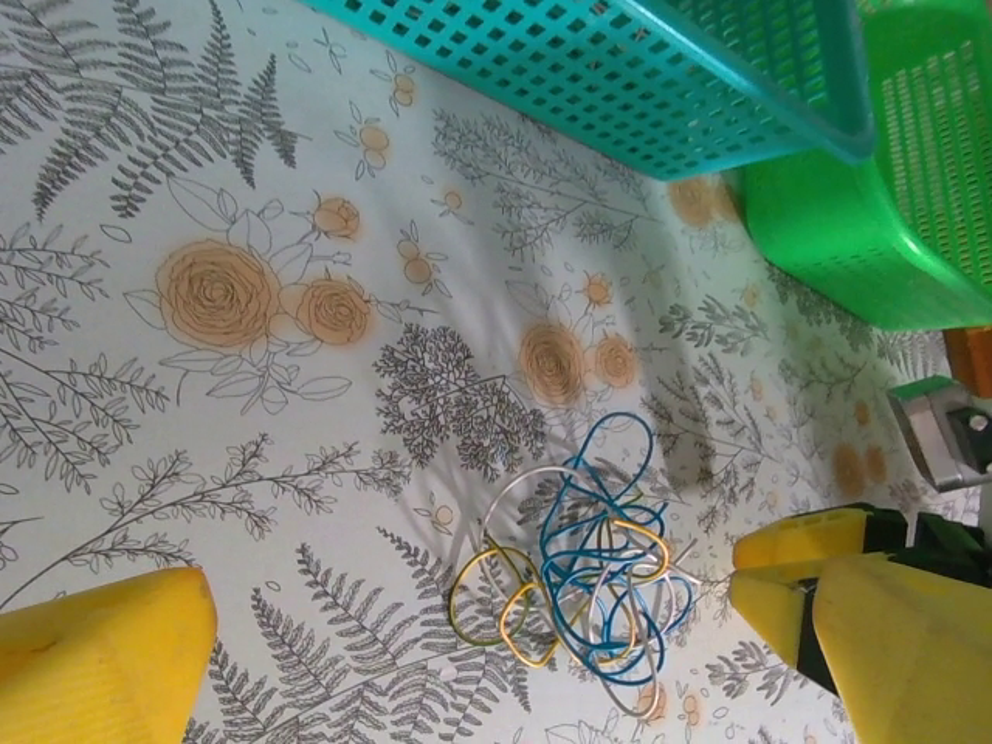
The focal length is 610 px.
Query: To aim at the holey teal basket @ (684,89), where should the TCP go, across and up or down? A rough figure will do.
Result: right: 3 in and up: 3 in
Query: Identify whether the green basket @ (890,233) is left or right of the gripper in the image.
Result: right
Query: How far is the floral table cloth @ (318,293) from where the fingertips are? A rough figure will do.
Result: 7 in
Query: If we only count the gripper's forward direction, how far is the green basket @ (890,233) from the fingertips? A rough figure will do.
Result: 10 in
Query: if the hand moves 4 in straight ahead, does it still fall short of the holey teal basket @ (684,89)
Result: yes
